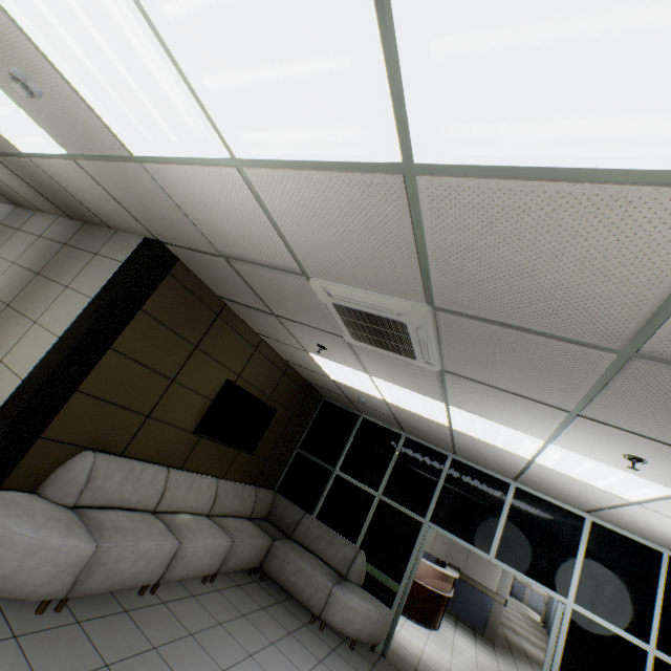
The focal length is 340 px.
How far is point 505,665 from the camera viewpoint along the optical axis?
26.1 feet

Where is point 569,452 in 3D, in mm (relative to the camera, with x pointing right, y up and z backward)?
(2256, -1126, -3230)

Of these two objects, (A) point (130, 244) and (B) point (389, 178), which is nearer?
(B) point (389, 178)

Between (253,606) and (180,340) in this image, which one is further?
(253,606)

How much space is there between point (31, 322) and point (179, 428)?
6.68ft

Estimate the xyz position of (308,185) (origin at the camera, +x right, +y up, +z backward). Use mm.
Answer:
(-135, 759, -1693)

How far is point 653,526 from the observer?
4.08 meters

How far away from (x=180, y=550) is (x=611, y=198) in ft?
16.0

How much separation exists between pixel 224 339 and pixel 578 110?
4.48 m

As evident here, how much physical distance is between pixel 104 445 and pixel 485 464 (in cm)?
553

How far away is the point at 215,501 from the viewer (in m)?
5.14

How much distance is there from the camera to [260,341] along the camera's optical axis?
5383 millimetres

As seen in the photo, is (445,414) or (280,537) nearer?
(445,414)

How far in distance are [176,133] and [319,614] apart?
6.18m

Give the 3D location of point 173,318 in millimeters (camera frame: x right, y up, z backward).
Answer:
(-1925, 206, -3986)

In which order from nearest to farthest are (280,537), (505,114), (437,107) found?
(505,114), (437,107), (280,537)

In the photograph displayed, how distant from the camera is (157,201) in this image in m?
2.74

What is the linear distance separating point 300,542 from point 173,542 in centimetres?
296

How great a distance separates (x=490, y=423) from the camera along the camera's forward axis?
142 inches

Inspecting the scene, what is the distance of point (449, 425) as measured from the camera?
4.57 metres

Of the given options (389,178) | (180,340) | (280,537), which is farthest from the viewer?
(280,537)

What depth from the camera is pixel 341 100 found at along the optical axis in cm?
121

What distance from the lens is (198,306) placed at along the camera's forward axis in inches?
167
